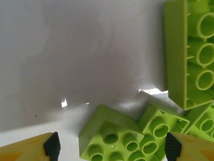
Next, the distance between point (123, 95) and point (86, 19). In meters, please. 0.054 m.
How far is point (38, 58) from me, looking through this camera, in meters? 0.091 m.
The studs-up lime brick seen at (104, 133) is how far from the camera, in meters? 0.094 m.
Report the depth value at point (123, 95). In meters, please. 0.110 m.
